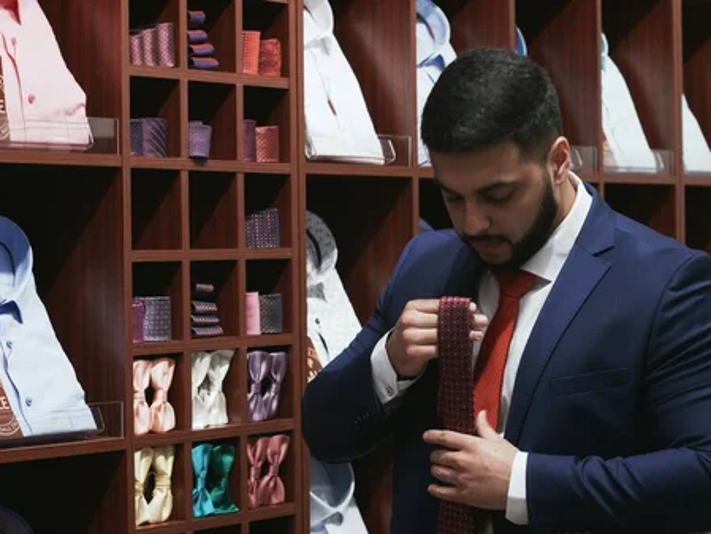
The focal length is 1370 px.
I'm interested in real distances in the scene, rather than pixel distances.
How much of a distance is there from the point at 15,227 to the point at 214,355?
56 centimetres

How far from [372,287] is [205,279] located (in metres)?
0.56

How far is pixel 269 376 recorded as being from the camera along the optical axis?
11.2 feet

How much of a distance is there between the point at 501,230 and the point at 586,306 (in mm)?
167

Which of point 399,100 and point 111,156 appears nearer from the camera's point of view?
point 111,156

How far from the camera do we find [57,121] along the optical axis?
306cm

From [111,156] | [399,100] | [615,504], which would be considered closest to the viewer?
[615,504]

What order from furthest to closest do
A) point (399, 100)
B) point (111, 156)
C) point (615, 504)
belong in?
point (399, 100), point (111, 156), point (615, 504)

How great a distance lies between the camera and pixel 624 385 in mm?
1946

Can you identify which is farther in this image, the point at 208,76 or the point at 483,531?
the point at 208,76

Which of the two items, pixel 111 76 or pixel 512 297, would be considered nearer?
pixel 512 297

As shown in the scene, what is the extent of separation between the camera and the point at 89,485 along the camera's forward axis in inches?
126

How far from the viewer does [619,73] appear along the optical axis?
176 inches

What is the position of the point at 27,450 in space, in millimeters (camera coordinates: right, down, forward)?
(-704, 395, 2927)

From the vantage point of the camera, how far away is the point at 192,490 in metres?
3.22

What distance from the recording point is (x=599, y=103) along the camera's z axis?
13.6 ft

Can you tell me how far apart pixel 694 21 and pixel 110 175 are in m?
2.54

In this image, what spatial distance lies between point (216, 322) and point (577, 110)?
1485 mm

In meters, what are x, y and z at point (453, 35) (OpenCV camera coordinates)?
(0.29, -0.69, 4.09)

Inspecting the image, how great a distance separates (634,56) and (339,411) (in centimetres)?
274

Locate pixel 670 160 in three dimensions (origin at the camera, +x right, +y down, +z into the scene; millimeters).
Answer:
(1006, -339, 4387)

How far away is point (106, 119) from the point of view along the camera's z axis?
121 inches

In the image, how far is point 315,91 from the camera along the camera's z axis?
3555 millimetres
